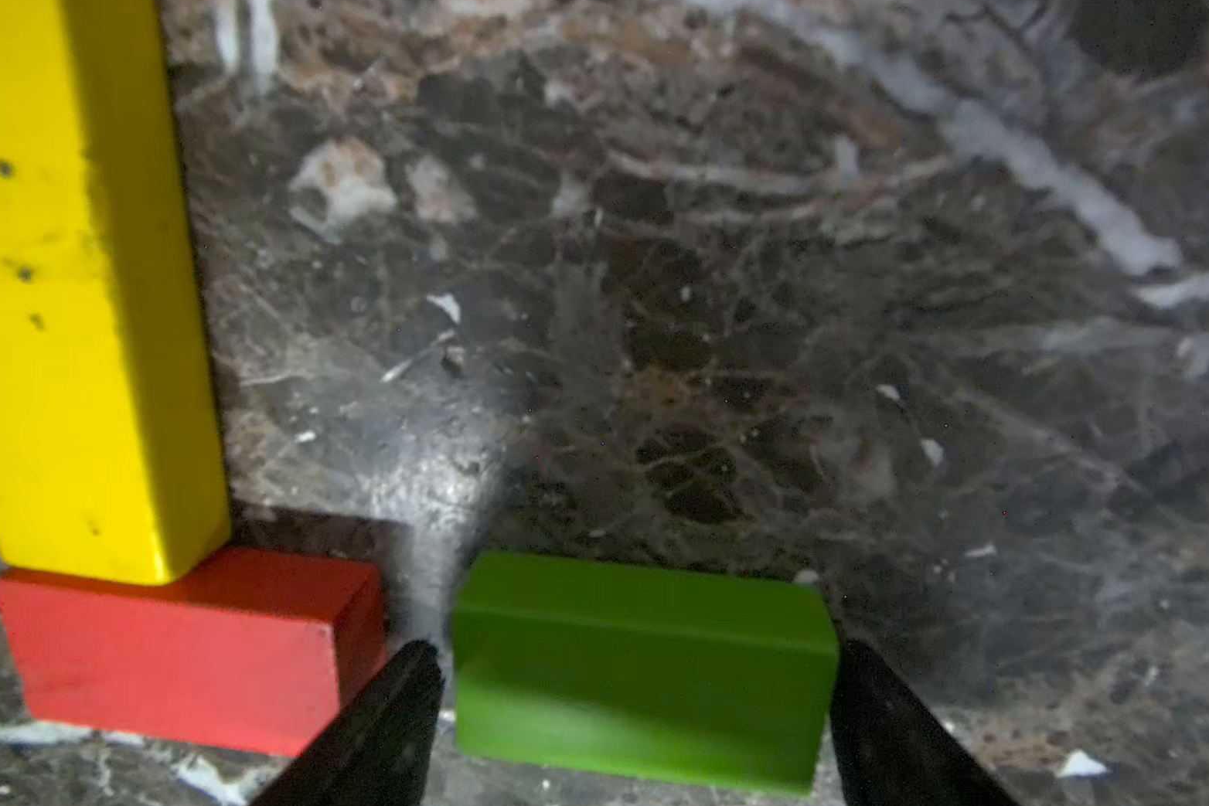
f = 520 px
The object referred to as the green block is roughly 5.9 centimeters long.
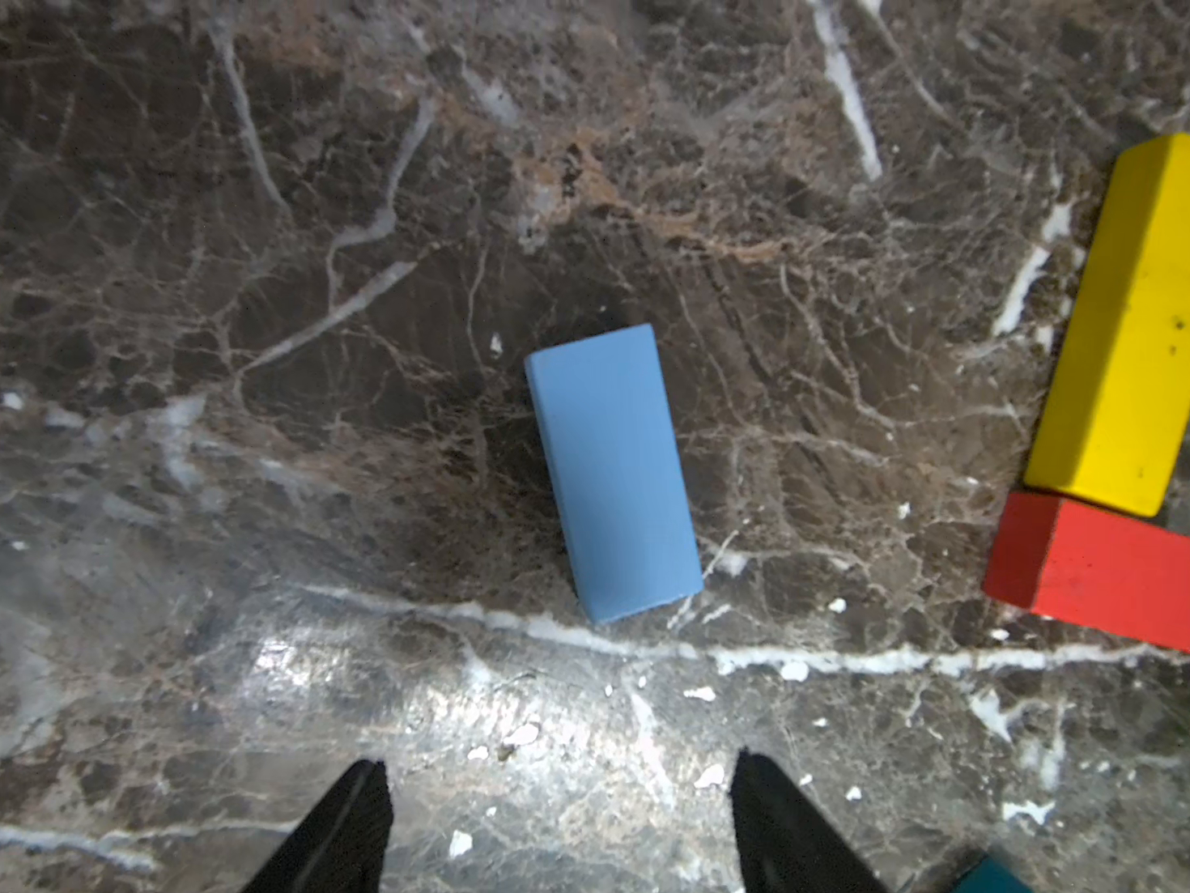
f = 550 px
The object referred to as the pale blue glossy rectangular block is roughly 6.0 centimeters long.
